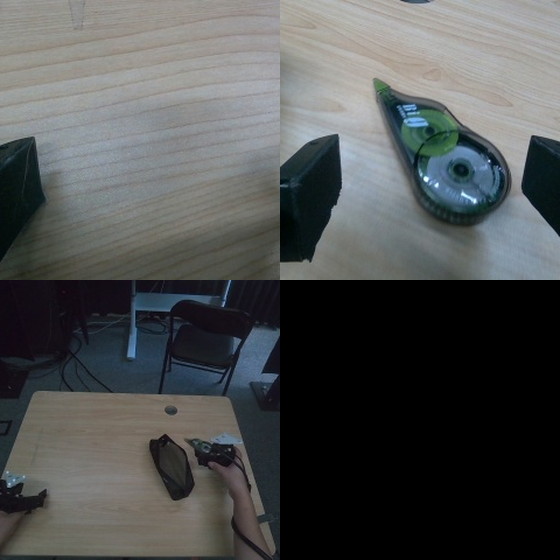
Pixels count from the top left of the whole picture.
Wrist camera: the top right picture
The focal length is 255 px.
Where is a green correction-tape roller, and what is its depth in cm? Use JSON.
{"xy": [442, 158], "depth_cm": 12.7}
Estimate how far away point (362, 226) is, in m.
0.119
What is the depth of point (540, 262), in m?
0.116
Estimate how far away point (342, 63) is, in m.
0.182
